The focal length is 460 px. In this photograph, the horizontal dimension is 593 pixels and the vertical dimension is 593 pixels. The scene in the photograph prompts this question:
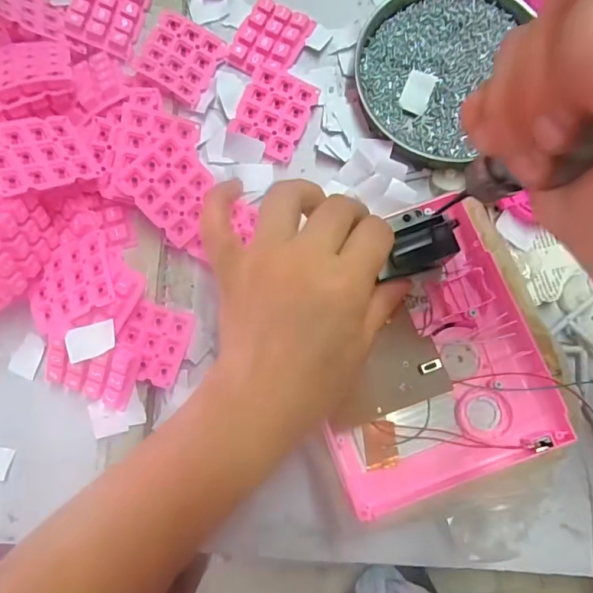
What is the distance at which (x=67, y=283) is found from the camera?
294 millimetres

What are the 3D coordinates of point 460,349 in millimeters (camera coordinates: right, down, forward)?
(102, 33, 287)

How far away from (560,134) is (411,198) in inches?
7.29

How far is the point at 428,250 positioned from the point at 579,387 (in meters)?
0.149

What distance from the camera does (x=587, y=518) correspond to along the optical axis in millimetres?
300

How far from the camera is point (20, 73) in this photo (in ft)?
0.959

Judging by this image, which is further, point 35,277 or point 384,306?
point 35,277

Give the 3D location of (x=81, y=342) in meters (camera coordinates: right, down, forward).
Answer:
(-0.132, 0.028, 0.285)

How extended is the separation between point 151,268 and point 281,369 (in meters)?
0.153

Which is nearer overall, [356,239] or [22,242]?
[356,239]

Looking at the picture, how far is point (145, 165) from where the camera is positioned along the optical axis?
0.299 metres

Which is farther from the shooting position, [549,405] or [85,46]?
[85,46]

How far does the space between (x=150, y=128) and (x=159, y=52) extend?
71 mm

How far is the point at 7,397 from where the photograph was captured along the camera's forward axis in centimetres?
31.6

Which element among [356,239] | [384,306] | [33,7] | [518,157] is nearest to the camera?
[518,157]

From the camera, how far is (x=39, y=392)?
1.039 feet

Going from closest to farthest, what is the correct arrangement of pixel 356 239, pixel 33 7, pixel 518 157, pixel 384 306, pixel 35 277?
pixel 518 157, pixel 356 239, pixel 384 306, pixel 35 277, pixel 33 7

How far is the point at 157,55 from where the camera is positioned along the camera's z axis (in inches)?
13.13

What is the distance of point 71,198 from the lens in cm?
31.1

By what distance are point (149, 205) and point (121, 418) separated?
14.2 centimetres

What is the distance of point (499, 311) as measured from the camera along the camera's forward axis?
28.8 centimetres

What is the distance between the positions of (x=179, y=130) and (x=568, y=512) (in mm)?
358

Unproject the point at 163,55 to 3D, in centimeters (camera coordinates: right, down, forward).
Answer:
(-9.6, -17.4, 33.5)
